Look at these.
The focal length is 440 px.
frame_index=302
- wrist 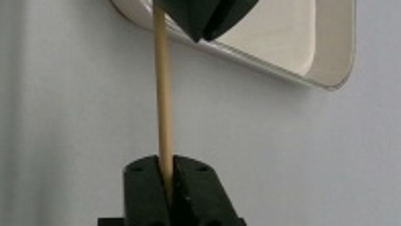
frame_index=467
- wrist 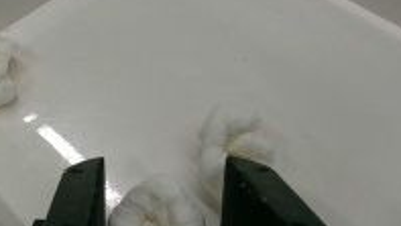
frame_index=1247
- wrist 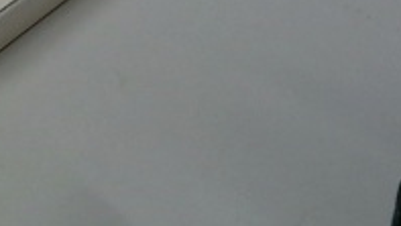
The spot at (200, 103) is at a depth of 151 mm.
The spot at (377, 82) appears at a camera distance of 154 mm.
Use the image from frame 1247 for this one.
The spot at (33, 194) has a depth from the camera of 130 mm.
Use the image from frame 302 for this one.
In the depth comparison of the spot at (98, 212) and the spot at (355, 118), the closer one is the spot at (98, 212).
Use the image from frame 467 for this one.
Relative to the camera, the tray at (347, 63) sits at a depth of 149 mm.
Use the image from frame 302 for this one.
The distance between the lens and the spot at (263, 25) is 210 mm.
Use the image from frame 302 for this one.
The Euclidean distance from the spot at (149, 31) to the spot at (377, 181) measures 193 mm.
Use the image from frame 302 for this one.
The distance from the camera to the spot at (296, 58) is 227 mm.
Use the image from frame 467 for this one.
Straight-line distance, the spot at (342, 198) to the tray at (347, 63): 48 mm.
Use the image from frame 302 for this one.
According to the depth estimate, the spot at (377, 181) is 288 mm from the camera.
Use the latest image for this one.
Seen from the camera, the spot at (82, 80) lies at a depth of 161 mm.
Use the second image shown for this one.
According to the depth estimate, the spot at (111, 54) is 147 mm from the camera.
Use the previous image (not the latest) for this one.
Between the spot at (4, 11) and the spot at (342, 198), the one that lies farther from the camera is the spot at (4, 11).
